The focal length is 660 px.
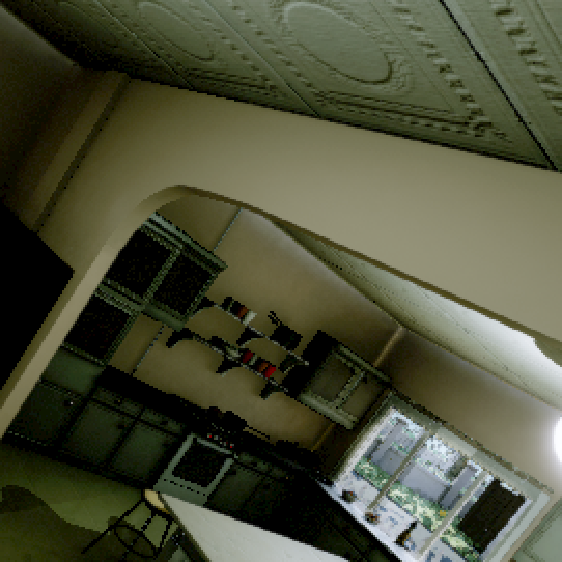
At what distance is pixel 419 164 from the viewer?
7.85 feet

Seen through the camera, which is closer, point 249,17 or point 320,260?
point 249,17

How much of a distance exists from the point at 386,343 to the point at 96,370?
12.9 ft

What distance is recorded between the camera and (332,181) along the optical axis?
261 cm

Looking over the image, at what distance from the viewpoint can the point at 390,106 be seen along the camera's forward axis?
2292mm

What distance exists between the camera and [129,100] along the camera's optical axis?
13.3 feet

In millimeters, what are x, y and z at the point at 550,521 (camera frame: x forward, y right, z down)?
(6000, 2207, 2061)

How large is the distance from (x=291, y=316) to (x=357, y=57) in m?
5.14

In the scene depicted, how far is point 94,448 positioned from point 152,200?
3.02m

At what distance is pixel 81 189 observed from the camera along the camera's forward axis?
3953mm

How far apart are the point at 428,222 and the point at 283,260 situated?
4567 mm

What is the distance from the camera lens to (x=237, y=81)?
2.98 meters

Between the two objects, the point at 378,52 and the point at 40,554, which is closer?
the point at 378,52

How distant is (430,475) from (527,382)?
27664mm

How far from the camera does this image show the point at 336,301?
24.4 feet

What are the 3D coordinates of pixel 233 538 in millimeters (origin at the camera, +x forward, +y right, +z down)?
(3989, -297, 1596)

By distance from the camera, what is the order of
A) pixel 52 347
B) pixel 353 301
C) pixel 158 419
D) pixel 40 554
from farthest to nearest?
pixel 353 301 > pixel 158 419 > pixel 40 554 > pixel 52 347

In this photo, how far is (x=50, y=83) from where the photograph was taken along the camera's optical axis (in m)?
4.88

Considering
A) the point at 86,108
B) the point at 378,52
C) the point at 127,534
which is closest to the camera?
the point at 378,52

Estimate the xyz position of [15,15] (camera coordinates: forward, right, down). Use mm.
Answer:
(4494, -1823, -1805)

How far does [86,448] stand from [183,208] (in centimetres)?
229

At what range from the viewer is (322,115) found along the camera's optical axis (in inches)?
108

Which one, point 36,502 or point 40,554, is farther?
point 36,502
